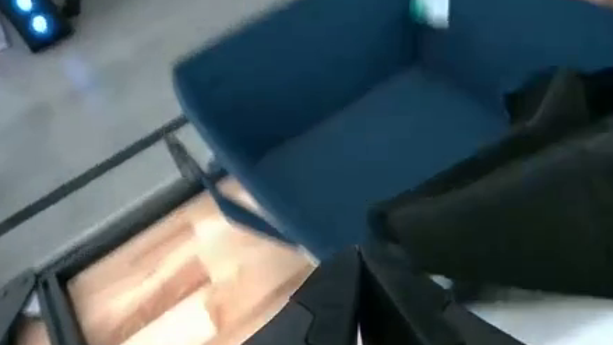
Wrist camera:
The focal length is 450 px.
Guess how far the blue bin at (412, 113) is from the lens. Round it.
0.47 metres
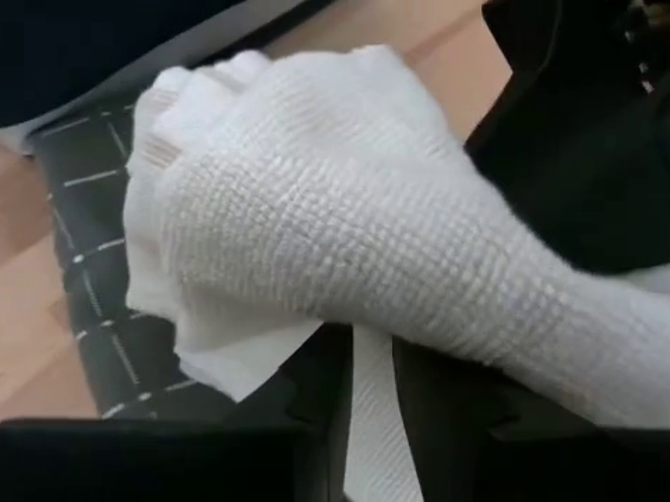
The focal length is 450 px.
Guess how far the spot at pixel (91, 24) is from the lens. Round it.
0.17 metres
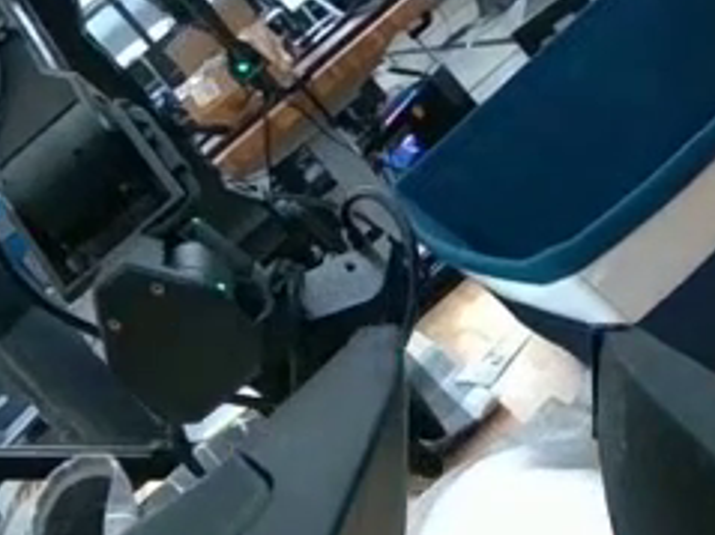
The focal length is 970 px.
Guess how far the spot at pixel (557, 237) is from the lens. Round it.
0.58 metres
